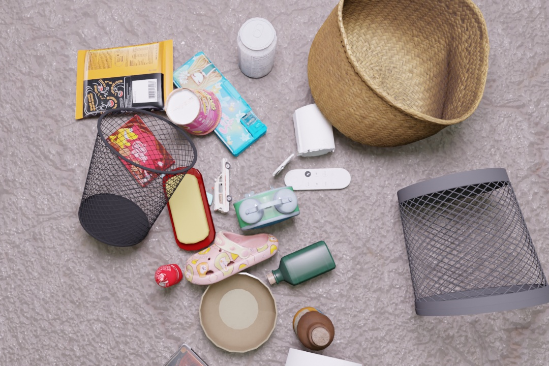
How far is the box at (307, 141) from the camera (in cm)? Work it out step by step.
Edge pixels: (272, 173), (335, 146)
Real size across the view ≈ 13.9 cm
Size in pixels = √((335 − 272)² + (173 − 146)²) = 69 px
Focal length ≈ 470 px
Depth = focal length × real size ÷ size in pixels = 470 × 13.9 ÷ 69 = 94.7 cm
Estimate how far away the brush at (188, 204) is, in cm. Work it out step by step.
Edge pixels: (187, 171), (205, 247)
Real size across the view ≈ 16.1 cm
Size in pixels = √((205 − 187)² + (247 − 171)²) = 78 px
Depth = focal length × real size ÷ size in pixels = 470 × 16.1 ÷ 78 = 97.0 cm
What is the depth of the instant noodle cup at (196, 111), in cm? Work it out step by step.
Edge pixels: (165, 110), (221, 110)
Real size across the view ≈ 11.2 cm
Size in pixels = 221 − 165 = 56 px
Depth = focal length × real size ÷ size in pixels = 470 × 11.2 ÷ 56 = 94.0 cm
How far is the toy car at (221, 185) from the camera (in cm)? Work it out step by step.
Edge pixels: (223, 158), (221, 213)
Real size across the view ≈ 11.4 cm
Size in pixels = √((223 − 221)² + (213 − 158)²) = 55 px
Depth = focal length × real size ÷ size in pixels = 470 × 11.4 ÷ 55 = 97.4 cm
